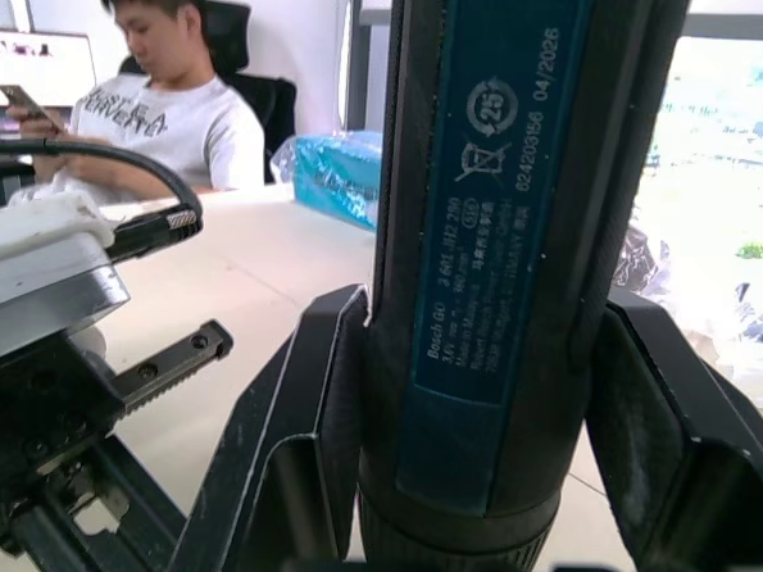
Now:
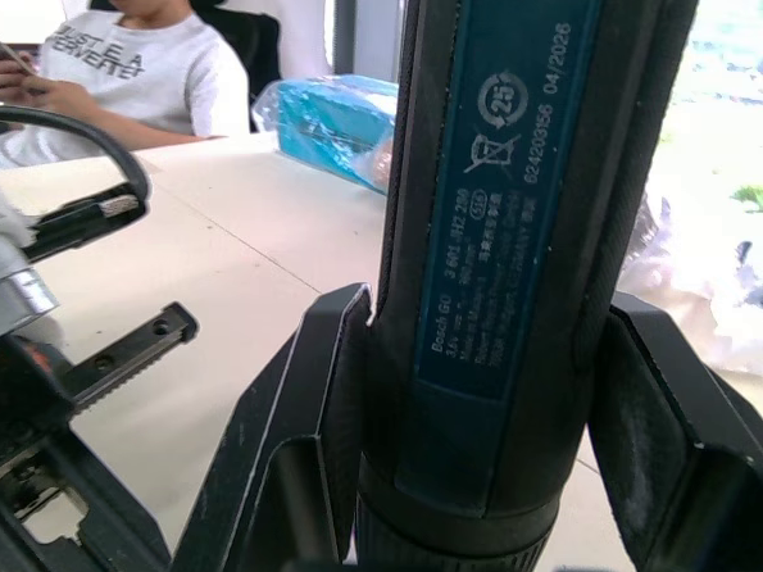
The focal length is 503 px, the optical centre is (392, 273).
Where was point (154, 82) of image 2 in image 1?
[177, 139]
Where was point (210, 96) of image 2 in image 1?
[229, 152]
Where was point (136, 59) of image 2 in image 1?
[161, 118]
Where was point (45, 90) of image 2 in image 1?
[76, 144]
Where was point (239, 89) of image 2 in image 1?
[256, 145]
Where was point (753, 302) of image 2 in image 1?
[752, 334]
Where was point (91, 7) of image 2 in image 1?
[122, 71]
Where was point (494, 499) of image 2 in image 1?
on the gripper
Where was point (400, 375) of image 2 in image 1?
on the gripper
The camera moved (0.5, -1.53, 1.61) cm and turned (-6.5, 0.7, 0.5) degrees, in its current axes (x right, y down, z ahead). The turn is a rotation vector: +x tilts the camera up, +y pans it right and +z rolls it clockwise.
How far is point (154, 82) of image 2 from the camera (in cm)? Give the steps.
In image 1: (177, 139)
Lens distortion: small
With the camera's turn undone = (177, 139) rotated by (6.5, -0.7, -0.5) degrees = (160, 77)
Shift in x = 160 - 154 = 6 px, too small to triangulate
Depth by eye ≈ 94.2 cm
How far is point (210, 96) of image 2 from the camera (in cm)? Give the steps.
In image 1: (229, 152)
Lens distortion: small
With the camera's turn undone = (229, 152) rotated by (6.5, -0.7, -0.5) degrees = (215, 91)
Shift in x = 215 - 210 = 5 px, too small to triangulate
Depth by eye ≈ 92.1 cm
